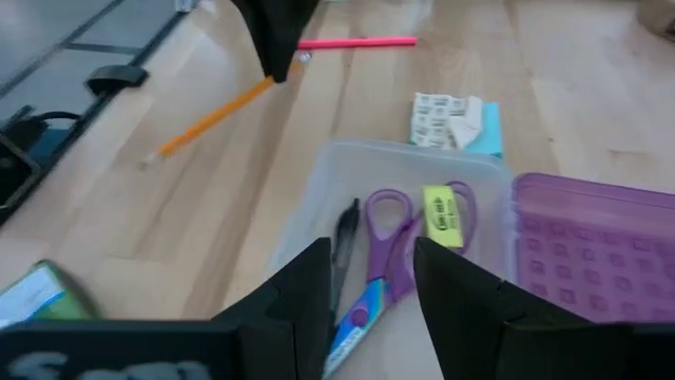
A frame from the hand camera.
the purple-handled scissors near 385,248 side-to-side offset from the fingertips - 1.9 centimeters to the right
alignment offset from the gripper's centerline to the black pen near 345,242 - 0.7 centimeters to the left / 5.5 centimeters down
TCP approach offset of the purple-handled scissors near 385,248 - 9.6 centimeters
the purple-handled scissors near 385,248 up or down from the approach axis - down
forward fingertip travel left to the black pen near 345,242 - 10.5 centimeters
